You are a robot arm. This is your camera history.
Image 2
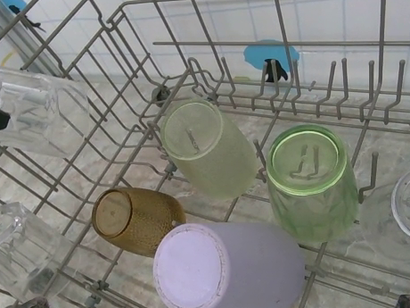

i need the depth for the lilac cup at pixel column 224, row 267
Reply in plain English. By my estimate, the lilac cup at pixel column 224, row 267 is 22.5cm from the camera.
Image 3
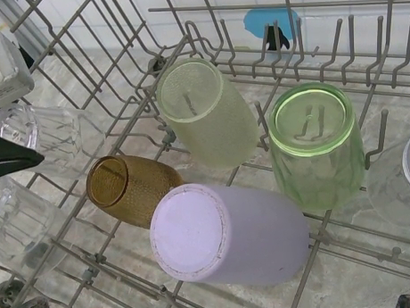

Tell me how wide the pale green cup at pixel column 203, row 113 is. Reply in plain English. In reality, the pale green cup at pixel column 203, row 113 is 6.8cm wide.
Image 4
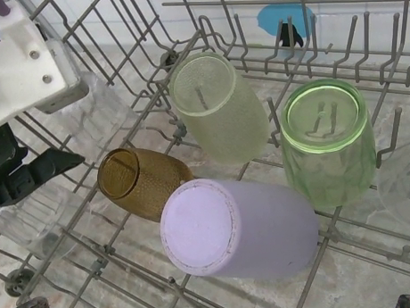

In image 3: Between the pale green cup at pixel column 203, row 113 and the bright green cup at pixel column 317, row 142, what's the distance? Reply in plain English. Taking depth into account, the pale green cup at pixel column 203, row 113 and the bright green cup at pixel column 317, row 142 are 9.7cm apart.
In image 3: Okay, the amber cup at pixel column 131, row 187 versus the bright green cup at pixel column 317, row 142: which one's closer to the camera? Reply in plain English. Measured from the camera, the closer of the amber cup at pixel column 131, row 187 and the bright green cup at pixel column 317, row 142 is the bright green cup.
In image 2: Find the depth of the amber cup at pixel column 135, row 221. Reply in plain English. The z-distance from the camera to the amber cup at pixel column 135, row 221 is 33.2cm.
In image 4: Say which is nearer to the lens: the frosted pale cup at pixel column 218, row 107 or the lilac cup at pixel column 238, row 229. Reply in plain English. Checking the frosted pale cup at pixel column 218, row 107 against the lilac cup at pixel column 238, row 229, the one with less depth is the lilac cup.
